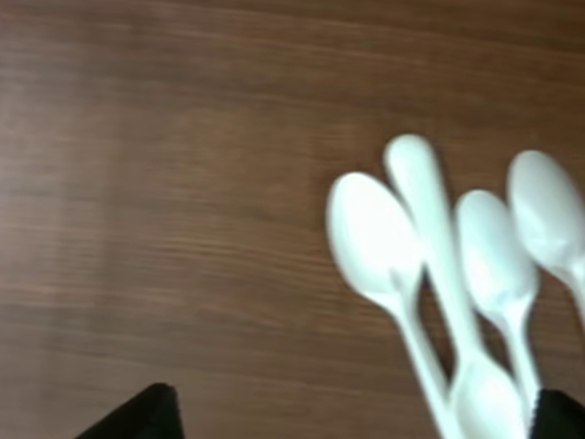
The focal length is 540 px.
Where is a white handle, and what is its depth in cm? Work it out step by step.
Position in the image: (413, 169)
Opposite edges: (402, 137), (474, 353)
Apparent size = sqrt((474 - 402)^2 + (353 - 137)^2) = 228 px
Actual size: about 10.4 cm
Depth = focal length * actual size / apparent size = 540 * 10.4 / 228 = 24.6 cm
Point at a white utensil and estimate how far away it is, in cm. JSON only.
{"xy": [552, 217], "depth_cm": 25.3}
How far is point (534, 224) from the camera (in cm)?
25.3
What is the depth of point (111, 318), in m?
0.251
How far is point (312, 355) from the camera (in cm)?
25.1
